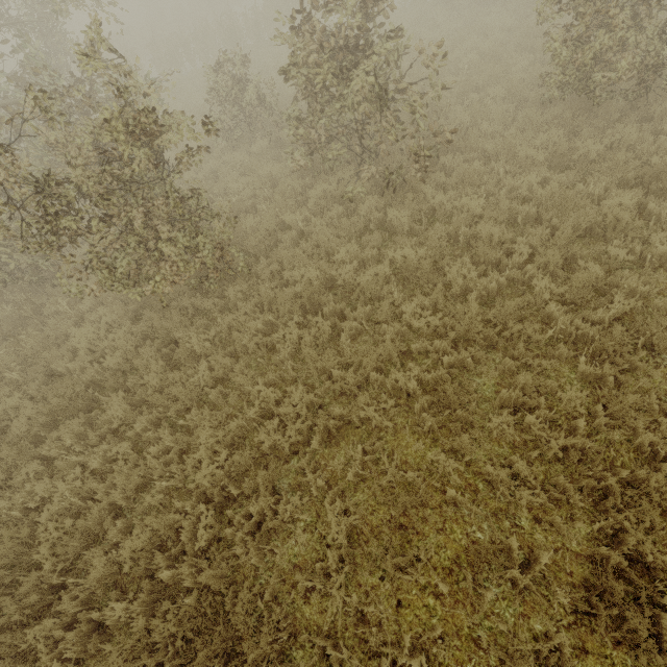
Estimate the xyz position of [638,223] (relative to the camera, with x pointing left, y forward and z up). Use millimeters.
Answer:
(-4817, 5270, 1737)

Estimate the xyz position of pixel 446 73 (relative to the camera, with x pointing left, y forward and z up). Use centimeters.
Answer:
(-366, 1080, 842)

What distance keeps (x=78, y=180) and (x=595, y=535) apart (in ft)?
26.5

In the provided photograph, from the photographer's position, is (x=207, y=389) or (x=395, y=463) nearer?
(x=395, y=463)

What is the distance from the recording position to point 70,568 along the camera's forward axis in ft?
15.6

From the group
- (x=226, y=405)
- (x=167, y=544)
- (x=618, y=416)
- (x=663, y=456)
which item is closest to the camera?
(x=663, y=456)

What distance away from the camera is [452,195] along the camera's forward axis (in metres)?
7.18

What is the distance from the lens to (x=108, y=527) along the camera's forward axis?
4.70 m

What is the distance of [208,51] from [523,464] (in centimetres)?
2554

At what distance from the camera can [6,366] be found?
6.83 meters

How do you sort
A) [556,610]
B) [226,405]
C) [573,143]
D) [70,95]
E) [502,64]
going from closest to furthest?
[556,610]
[226,405]
[70,95]
[573,143]
[502,64]

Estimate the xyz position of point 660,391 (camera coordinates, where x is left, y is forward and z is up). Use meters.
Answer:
(-4.22, 4.31, -0.75)

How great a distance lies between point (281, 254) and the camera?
22.3 ft

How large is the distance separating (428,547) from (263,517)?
2.15 metres

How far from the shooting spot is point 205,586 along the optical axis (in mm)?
4227

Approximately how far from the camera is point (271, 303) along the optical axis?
6.75 meters

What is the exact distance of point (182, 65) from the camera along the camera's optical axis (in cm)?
1936

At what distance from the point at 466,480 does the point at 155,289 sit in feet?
18.4

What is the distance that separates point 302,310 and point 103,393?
13.9 feet

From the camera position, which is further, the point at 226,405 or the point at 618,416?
the point at 226,405

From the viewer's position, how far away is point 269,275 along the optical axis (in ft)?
22.5

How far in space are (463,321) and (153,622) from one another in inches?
215

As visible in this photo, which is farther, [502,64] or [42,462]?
[502,64]
